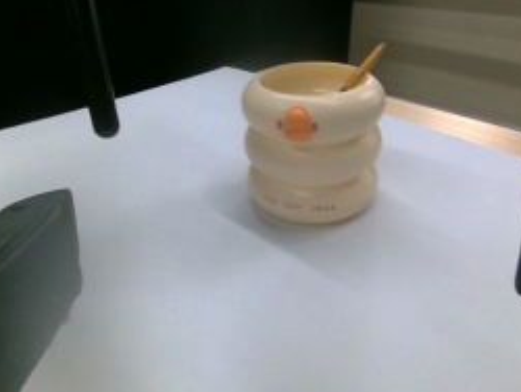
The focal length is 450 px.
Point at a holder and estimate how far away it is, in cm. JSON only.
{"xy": [315, 144], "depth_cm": 29.6}
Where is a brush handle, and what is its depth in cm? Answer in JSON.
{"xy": [92, 40], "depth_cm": 19.1}
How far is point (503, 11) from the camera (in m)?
1.344
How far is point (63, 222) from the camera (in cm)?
8.1
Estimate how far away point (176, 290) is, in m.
0.284
